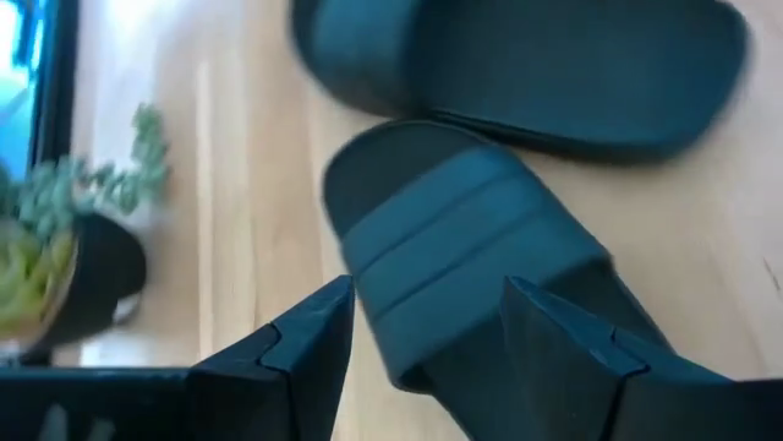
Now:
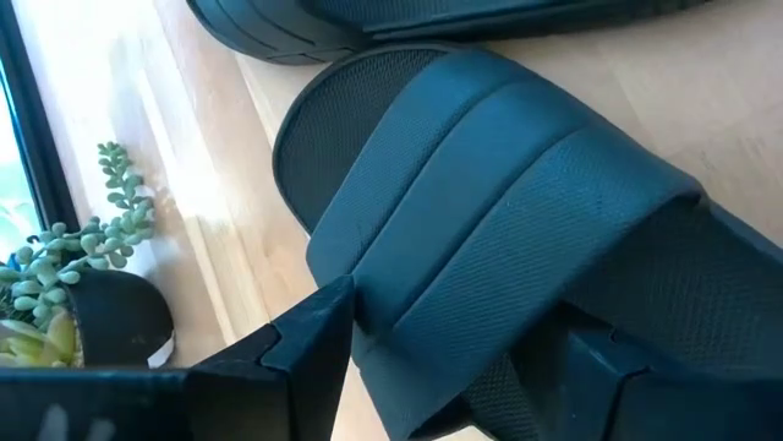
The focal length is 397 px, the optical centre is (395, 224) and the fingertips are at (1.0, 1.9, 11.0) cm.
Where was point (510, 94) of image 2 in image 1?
[515, 184]
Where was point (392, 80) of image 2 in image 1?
[439, 148]
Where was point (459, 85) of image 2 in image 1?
[486, 168]
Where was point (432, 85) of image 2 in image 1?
[469, 163]
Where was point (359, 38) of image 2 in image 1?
[420, 109]
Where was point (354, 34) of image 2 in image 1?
[418, 105]
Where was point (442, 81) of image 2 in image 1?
[476, 162]
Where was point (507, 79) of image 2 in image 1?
[517, 173]
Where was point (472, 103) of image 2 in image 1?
[488, 183]
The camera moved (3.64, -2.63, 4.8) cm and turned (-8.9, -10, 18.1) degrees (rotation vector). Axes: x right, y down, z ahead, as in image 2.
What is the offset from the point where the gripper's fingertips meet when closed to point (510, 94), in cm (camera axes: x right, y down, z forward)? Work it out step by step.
In image 1: (515, 184)
Lens distortion: small
Corrected for the turn = (515, 184) rotated by (8.9, 10, -18.1) degrees = (569, 65)
Shift in x = 569 − 510 = 59 px
Pixels from centre = 569 − 395 = 174 px
Depth = (focal length × move right − pixels from centre × move ahead) ÷ shift = (397 × 3.64 − 174 × 4.8) ÷ 59 = (1445.08 − 835.2) ÷ 59 = 609.88 ÷ 59 = 10.3 cm
Right of the camera = (x − centre x) × depth ÷ focal length = (510 − 395) × 10.3 ÷ 397 = 3.0 cm
Down from the camera = (y − centre y) × depth ÷ focal length = (94 − 224) × 10.3 ÷ 397 = -3.4 cm
From the fingertips = (right, down, depth) − fingertips = (3.0, -3.4, 10.3) − (1.0, 1.9, 11.0) = (2.0, -5.3, -0.7) cm
Would closing now pinch that exact spot? no
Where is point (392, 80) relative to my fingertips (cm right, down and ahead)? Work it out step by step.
In image 1: (439, 148)
Lens distortion: small
Corrected for the turn = (439, 148) rotated by (8.9, 10, -18.1) degrees = (475, 57)
Shift in x = 475 − 392 = 83 px
Pixels from centre = 475 − 395 = 80 px
Depth = (focal length × move right − pixels from centre × move ahead) ÷ shift = (397 × 3.64 − 80 × 4.8) ÷ 83 = (1445.08 − 384) ÷ 83 = 1061.08 ÷ 83 = 12.8 cm
Right of the camera = (x − centre x) × depth ÷ focal length = (392 − 395) × 12.8 ÷ 397 = -0.1 cm
Down from the camera = (y − centre y) × depth ÷ focal length = (80 − 224) × 12.8 ÷ 397 = -4.6 cm
From the fingertips = (right, down, depth) − fingertips = (-0.1, -4.6, 12.8) − (1.0, 1.9, 11.0) = (-1.1, -6.5, 1.8) cm
Would closing now pinch that exact spot? no
